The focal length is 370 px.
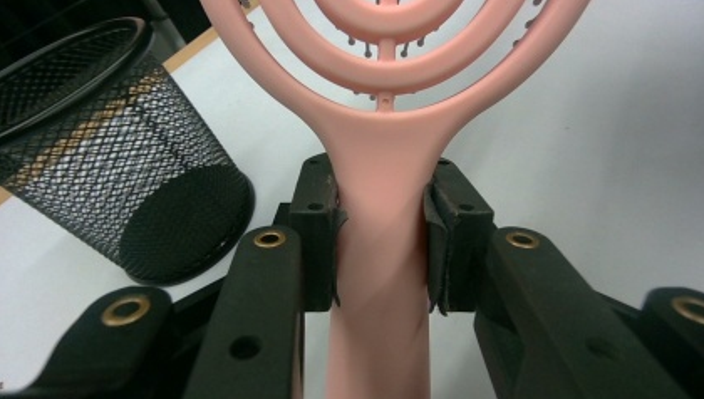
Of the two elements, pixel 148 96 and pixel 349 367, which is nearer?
pixel 349 367

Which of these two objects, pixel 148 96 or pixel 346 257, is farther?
pixel 148 96

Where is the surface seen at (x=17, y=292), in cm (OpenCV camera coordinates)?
(-20.1, 5.6, 21.8)

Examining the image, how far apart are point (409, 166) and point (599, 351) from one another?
0.054 metres

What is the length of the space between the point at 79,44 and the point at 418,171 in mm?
175

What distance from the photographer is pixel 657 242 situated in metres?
0.132

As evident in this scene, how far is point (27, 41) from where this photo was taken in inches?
50.44

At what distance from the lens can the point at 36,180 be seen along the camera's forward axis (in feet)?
0.441

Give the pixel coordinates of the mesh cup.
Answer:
(98, 158)

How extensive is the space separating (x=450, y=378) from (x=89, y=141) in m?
0.150

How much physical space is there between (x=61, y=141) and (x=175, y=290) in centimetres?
8.8

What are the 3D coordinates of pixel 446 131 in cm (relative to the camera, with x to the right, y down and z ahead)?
(2.3, -1.7, 9.0)

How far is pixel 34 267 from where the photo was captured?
229 millimetres

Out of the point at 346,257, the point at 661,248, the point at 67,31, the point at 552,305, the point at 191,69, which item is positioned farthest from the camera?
the point at 67,31

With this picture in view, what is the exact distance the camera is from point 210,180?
173 millimetres

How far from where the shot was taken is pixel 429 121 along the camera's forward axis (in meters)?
0.088

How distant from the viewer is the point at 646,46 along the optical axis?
203mm

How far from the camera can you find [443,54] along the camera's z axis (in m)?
0.081
